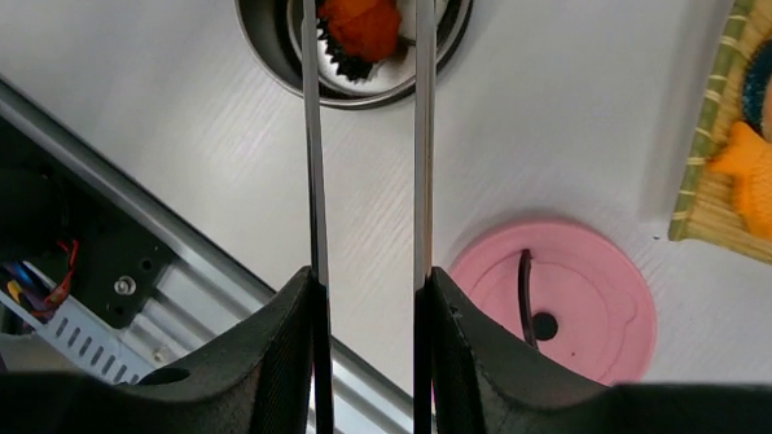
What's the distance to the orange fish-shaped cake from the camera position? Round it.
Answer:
Around 0.24m
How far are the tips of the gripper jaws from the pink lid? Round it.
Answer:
Around 0.18m
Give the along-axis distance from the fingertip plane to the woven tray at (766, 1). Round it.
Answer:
Around 0.15m
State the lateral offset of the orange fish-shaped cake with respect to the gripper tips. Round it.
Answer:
Right 0.19m
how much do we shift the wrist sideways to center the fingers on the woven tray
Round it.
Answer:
Right 0.19m
